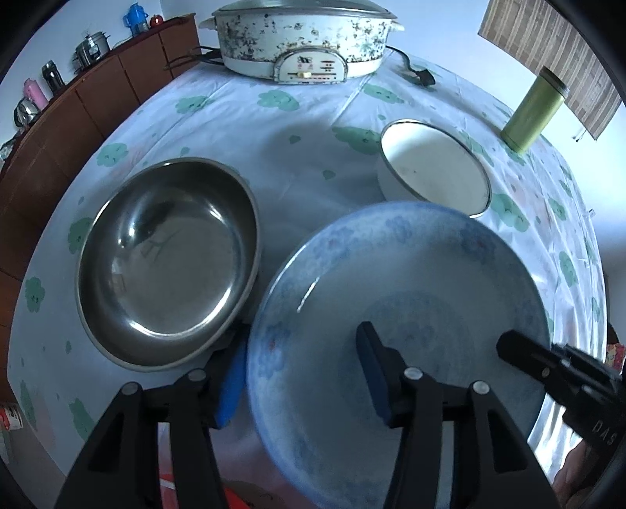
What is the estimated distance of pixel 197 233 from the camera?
0.139 meters

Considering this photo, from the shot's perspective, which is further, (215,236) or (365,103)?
(365,103)

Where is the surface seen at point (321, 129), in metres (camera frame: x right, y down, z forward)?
(0.015, -0.146, 0.222)

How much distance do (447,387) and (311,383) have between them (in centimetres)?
6.7

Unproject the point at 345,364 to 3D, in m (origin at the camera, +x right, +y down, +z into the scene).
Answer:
(0.021, 0.051, 0.119)

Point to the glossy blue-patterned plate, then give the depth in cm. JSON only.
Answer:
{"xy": [411, 296], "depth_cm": 13.1}

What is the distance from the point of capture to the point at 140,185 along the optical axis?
0.412 ft

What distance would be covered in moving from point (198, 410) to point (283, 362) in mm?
55

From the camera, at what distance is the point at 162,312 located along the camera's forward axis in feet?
0.411

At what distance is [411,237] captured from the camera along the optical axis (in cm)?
13.2

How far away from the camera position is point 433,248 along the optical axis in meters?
0.132

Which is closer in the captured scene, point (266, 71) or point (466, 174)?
point (466, 174)

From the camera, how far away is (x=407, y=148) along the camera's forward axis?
194 millimetres

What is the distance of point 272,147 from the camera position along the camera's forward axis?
0.687 ft

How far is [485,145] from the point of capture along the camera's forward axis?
245 millimetres

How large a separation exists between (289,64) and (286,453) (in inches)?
14.40

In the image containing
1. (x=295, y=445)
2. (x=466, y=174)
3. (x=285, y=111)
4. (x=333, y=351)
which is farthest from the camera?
(x=285, y=111)

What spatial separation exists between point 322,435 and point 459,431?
6.9 cm
